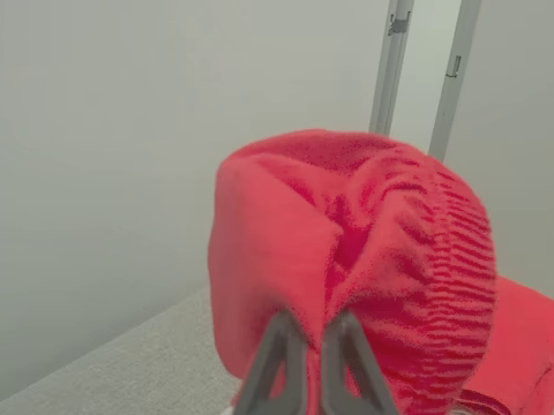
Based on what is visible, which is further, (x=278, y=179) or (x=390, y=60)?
(x=390, y=60)

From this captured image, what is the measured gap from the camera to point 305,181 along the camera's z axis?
12.9 centimetres

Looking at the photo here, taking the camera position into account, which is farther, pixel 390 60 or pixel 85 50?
pixel 390 60

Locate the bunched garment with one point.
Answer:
(382, 236)

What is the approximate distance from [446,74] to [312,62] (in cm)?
23.6

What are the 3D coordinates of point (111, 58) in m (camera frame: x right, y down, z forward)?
(-0.176, -0.157, 0.647)

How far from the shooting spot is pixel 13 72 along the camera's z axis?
577 millimetres

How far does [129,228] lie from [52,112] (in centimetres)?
18.2

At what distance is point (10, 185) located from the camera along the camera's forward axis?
0.611m

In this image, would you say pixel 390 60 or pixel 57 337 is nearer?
pixel 57 337

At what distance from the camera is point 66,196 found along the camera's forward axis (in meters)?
0.663

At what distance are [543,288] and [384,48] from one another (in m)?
0.492

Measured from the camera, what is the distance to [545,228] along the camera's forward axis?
2.934 ft

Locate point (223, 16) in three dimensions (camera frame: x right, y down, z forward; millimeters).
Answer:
(-64, -230, 736)

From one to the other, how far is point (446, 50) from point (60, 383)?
0.794 meters

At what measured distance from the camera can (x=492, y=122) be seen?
36.11 inches

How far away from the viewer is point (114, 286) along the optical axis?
0.759 m

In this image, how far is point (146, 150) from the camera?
0.721 meters
